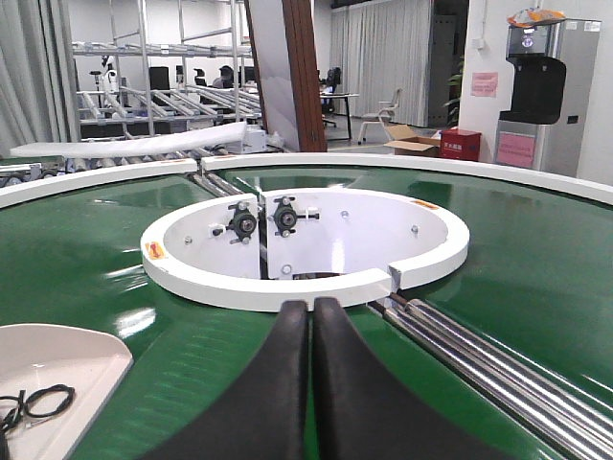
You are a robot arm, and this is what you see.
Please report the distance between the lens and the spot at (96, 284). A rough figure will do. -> 79 cm
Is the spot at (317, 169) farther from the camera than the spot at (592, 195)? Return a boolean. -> true
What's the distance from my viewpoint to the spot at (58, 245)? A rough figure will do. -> 96 cm
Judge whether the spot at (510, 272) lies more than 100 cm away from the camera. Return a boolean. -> false
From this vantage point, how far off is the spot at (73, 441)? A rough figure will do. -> 46 cm
